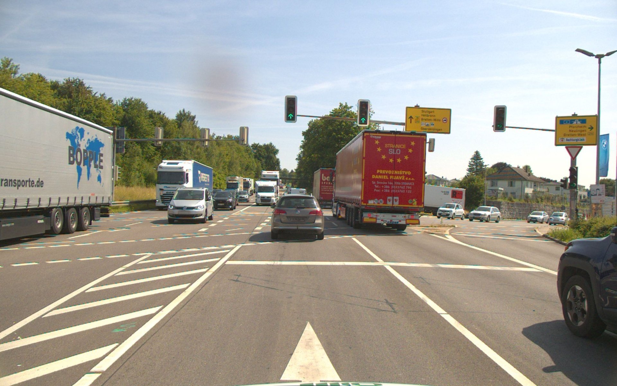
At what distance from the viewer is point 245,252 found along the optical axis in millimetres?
13370

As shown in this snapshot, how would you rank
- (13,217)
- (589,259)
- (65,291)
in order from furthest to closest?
(13,217), (65,291), (589,259)

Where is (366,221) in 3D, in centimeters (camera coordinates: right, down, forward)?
(212, 121, 2064)

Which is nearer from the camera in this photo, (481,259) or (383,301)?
(383,301)

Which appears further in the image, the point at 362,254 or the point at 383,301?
the point at 362,254

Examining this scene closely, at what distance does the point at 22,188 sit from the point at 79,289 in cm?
799

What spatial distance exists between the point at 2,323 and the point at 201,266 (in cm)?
481

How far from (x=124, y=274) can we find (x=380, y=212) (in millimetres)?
15887

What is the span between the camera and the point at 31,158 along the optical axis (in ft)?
50.3

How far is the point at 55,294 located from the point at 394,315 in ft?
16.6

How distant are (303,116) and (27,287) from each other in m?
21.0

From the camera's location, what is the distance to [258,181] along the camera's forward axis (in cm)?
5653

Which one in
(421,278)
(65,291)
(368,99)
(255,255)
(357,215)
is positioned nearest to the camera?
(65,291)

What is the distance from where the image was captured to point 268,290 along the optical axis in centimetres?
823

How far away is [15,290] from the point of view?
26.7 ft

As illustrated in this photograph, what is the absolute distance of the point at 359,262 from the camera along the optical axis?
1169 centimetres

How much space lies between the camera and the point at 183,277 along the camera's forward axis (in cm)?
935

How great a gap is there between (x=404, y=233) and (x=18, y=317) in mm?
16689

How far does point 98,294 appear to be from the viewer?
7.87m

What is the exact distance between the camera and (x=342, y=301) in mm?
7413

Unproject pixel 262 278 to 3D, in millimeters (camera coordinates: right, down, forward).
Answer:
(-920, 1508, 9256)

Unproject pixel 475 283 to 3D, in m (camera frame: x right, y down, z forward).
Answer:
(2.90, 1.60, 9.29)

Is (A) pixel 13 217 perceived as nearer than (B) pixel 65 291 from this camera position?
No
